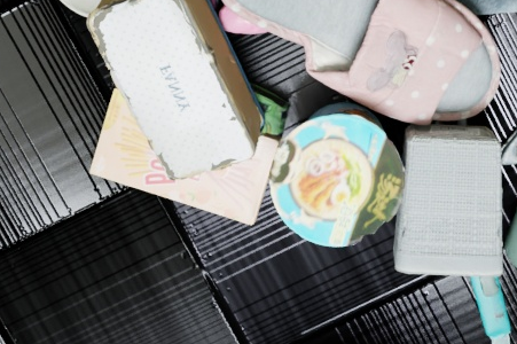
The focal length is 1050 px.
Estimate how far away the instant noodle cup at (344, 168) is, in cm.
90.1
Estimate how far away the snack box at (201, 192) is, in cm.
95.3
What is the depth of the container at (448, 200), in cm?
89.9
